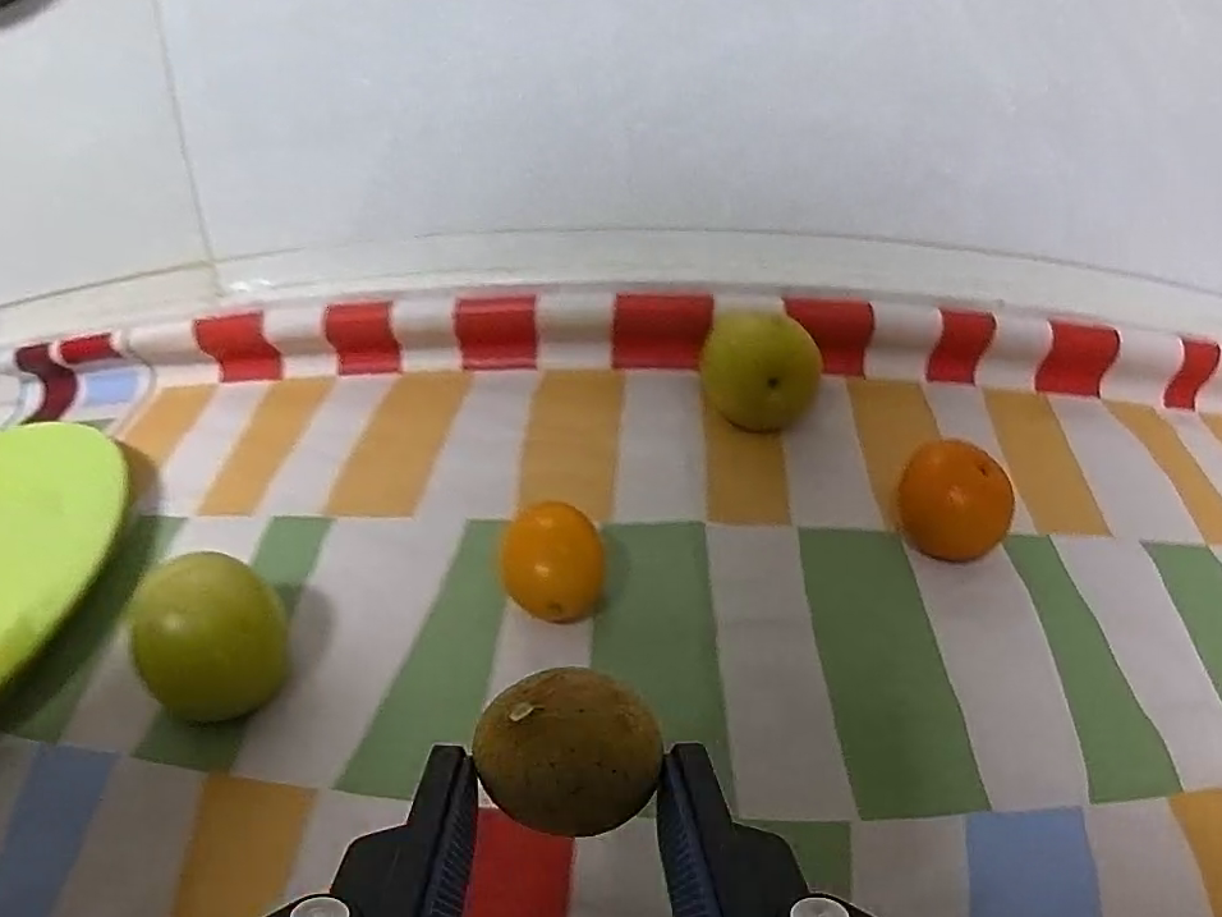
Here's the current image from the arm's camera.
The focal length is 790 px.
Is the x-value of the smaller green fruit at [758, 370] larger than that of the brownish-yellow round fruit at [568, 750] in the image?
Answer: yes
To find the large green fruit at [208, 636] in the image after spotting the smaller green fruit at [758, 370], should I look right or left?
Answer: left
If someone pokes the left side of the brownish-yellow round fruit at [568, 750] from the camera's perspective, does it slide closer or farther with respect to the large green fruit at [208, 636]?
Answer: farther
